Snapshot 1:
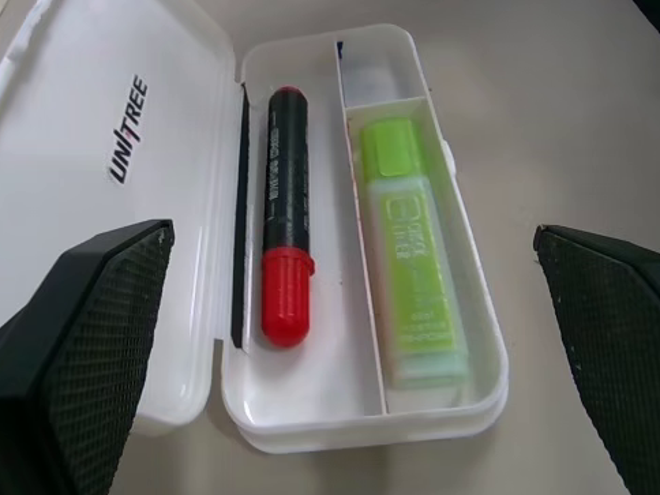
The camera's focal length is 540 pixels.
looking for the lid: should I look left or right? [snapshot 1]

Left.

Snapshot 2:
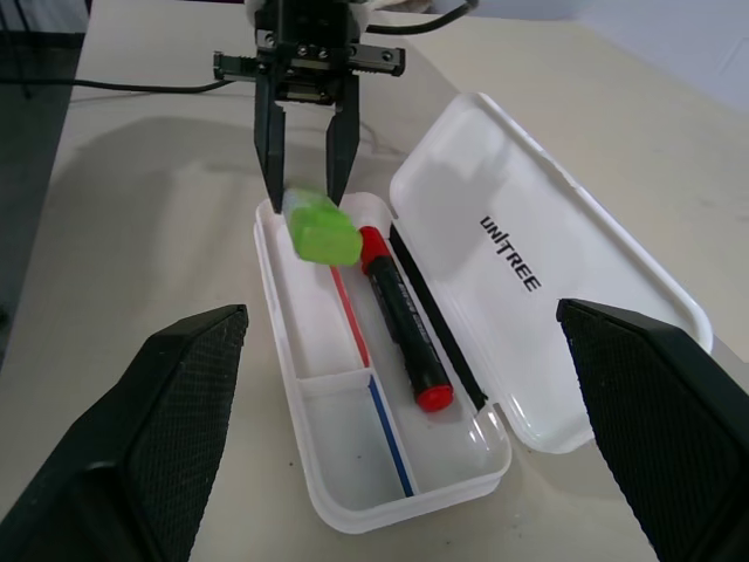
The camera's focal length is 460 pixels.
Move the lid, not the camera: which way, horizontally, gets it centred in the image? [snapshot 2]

Left.

